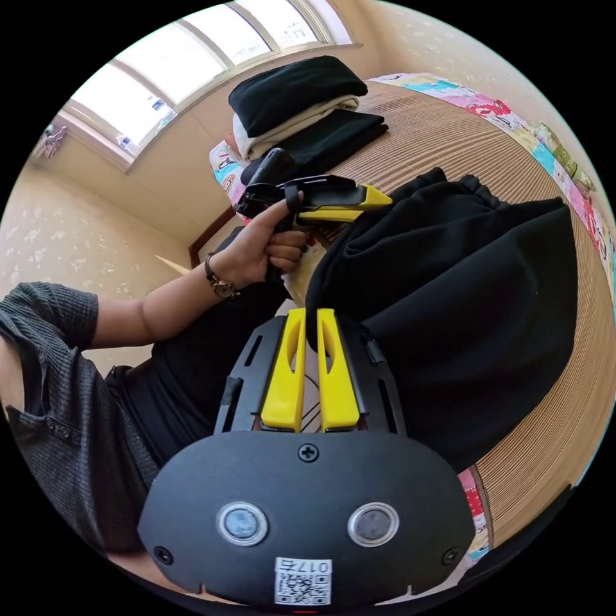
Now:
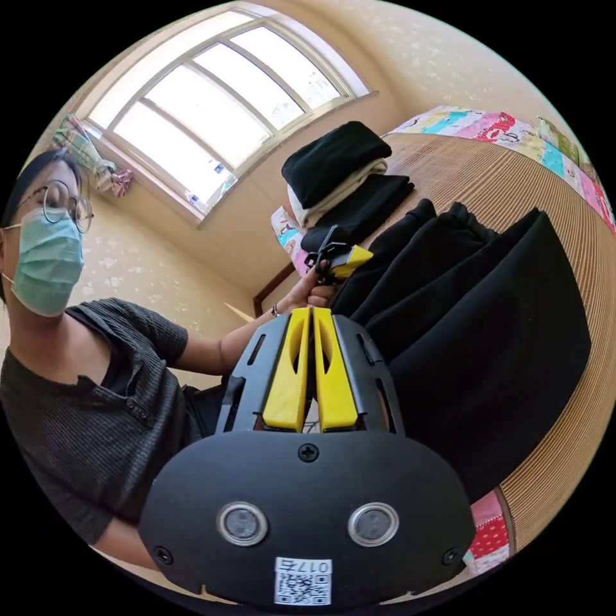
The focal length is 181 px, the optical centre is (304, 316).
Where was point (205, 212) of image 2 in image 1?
[136, 154]
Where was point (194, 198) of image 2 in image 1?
[126, 141]
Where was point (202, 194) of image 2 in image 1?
[135, 136]
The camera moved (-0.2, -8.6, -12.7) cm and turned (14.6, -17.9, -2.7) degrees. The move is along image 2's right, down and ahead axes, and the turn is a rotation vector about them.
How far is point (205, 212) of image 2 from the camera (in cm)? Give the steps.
Match in image 1: (136, 154)
Lens distortion: too large to triangulate
Depth ≈ 163.7 cm
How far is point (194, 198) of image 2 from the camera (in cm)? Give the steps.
Match in image 1: (126, 141)
Lens distortion: too large to triangulate
Depth ≈ 153.4 cm
